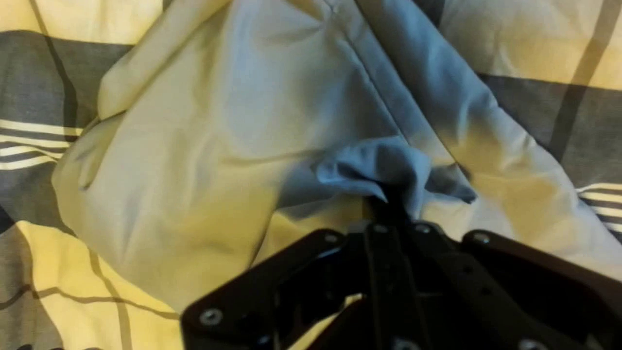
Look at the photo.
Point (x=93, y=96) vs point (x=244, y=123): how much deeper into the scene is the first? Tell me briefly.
About 1.3 inches further away.
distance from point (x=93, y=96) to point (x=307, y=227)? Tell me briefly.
Looks like 6.7 inches.
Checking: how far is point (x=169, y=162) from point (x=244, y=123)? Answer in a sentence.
My estimate is 2.0 inches.
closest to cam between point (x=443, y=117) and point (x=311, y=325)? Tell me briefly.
Point (x=311, y=325), it seems.
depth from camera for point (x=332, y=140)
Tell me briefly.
Roughly 8.2 inches from the viewpoint.
